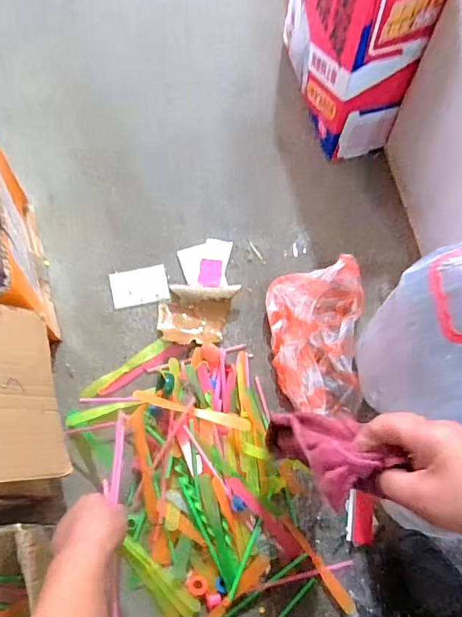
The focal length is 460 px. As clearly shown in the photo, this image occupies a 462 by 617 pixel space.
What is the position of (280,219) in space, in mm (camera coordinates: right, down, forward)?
(80, -135, 813)

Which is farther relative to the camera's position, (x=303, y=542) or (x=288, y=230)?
(x=288, y=230)

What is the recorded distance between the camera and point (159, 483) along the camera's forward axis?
1.984ft

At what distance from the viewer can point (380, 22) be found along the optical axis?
0.65 metres

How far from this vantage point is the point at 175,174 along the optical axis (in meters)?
0.83

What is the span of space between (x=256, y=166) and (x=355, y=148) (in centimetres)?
16.3

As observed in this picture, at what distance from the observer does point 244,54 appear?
0.94m

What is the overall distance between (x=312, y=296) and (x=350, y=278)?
71mm

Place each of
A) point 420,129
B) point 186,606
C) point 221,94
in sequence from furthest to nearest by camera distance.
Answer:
1. point 221,94
2. point 420,129
3. point 186,606

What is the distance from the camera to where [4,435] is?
488 mm

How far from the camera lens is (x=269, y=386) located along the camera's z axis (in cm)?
69.6

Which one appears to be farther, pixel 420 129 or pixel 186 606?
pixel 420 129

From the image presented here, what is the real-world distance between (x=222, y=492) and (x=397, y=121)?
0.61 meters

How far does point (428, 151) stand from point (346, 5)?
0.21 meters

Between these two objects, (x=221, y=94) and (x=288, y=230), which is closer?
(x=288, y=230)

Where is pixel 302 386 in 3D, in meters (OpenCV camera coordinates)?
(0.103, 0.118, 0.670)

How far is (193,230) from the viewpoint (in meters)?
0.80

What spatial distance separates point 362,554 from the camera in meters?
0.58

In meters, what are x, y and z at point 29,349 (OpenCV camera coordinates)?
(-0.250, 0.055, 0.564)

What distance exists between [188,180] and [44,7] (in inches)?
18.25

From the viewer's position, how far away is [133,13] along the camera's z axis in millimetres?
969

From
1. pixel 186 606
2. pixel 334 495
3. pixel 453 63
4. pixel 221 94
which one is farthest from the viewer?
pixel 221 94

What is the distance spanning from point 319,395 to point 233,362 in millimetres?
137
